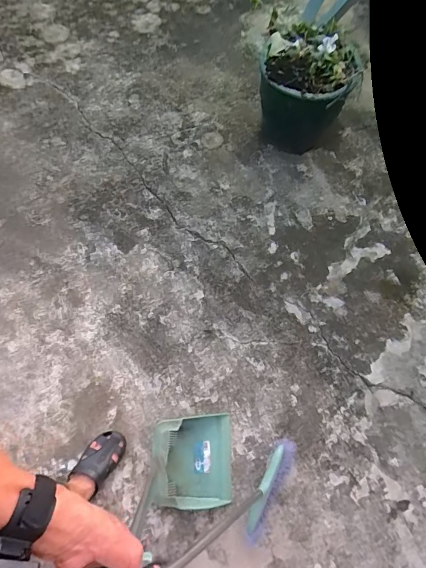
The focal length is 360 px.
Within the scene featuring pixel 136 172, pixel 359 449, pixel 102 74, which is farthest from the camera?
pixel 102 74

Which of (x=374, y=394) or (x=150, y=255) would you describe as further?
(x=150, y=255)

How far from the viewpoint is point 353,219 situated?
1348 mm

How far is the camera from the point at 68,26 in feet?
5.545

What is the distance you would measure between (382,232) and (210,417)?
2.959ft

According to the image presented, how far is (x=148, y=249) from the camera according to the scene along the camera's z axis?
4.306 ft

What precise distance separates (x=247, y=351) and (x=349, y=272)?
46.3 centimetres

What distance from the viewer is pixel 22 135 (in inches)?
57.42

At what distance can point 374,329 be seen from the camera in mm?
1206

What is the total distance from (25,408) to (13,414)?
1.54 inches

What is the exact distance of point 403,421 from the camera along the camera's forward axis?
1097mm

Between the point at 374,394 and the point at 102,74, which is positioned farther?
the point at 102,74

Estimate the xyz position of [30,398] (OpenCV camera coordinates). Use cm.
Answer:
(-56.9, 35.9, 111.7)

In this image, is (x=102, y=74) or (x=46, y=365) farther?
(x=102, y=74)

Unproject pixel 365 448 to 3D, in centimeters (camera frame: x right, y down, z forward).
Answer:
(45.9, 49.6, 108.1)

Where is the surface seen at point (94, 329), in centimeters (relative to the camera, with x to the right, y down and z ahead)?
(-39.8, 15.2, 120.2)

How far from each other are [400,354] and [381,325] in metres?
0.109

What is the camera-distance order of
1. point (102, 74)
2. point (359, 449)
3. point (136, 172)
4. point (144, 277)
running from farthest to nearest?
point (102, 74) → point (136, 172) → point (144, 277) → point (359, 449)

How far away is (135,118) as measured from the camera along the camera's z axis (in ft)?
4.970

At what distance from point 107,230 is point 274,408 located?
85.2 cm

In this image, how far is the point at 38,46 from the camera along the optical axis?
1.583 m

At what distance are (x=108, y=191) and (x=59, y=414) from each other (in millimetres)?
812

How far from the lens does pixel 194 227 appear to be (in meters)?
1.348
